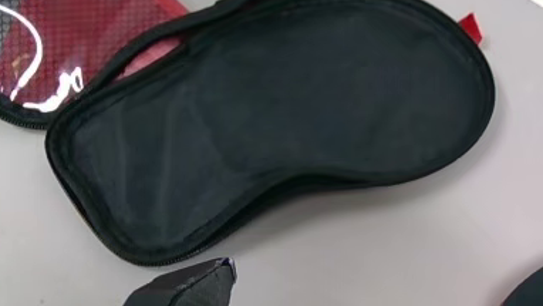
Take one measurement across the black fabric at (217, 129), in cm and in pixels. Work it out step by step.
True size ≈ 26.4 cm
Endpoints: (62, 182), (472, 42)
Apparent size = √((472 − 62)² + (182 − 42)²) = 433 px
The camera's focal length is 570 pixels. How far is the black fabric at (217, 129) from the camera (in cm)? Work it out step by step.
Distance = focal length × true size / apparent size = 570 × 26.4 / 433 = 34.8 cm
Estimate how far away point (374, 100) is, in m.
0.354
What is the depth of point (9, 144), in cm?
29.7
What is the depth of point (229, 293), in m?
0.107
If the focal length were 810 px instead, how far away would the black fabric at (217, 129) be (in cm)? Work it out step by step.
Distance = focal length × true size / apparent size = 810 × 26.4 / 433 = 49.4 cm
